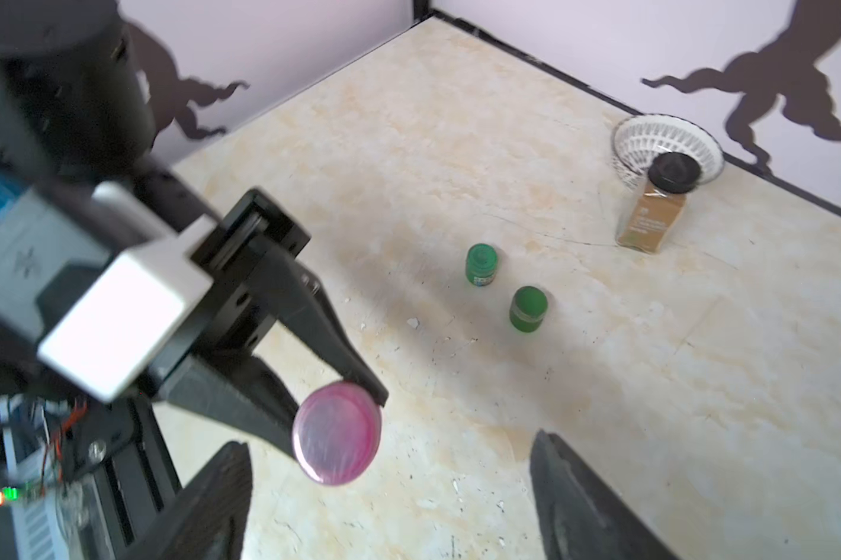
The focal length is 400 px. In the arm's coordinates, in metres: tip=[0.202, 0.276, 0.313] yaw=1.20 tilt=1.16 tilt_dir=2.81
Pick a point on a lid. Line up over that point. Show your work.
Lid: at (335, 427)
Spot straight below the gripper: (424, 551)
Error right in the picture ~ -0.027 m
Error up in the picture ~ 0.022 m
Picture right, in the arm's axes = (cos(yaw), sin(yaw)) = (cos(1.20), sin(1.20)) = (0.362, 0.932)
Picture up, in the arm's axes = (-sin(yaw), cos(yaw)) = (-0.932, 0.362)
Move = error right * picture right + error up * picture up = -0.027 * (0.362, 0.932) + 0.022 * (-0.932, 0.362) = (-0.030, -0.017) m
Goal = tip + move = (0.202, 0.276) + (-0.030, -0.017) = (0.172, 0.259) m
Length of the move = sqrt((-0.030)**2 + (-0.017)**2) = 0.034 m
Lined up before the move (within 0.02 m)? 0.034 >= 0.02, so no
